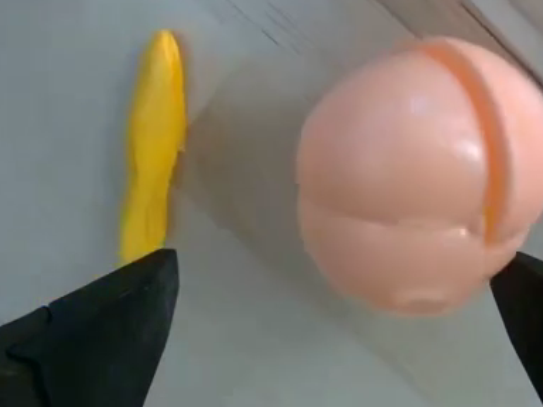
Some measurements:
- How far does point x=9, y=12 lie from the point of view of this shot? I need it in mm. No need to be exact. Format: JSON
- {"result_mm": 124}
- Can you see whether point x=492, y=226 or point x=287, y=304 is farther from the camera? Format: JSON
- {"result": "point x=287, y=304"}
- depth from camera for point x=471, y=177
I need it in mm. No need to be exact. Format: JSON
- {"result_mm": 81}
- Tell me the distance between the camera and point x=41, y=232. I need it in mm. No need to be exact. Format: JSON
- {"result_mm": 151}
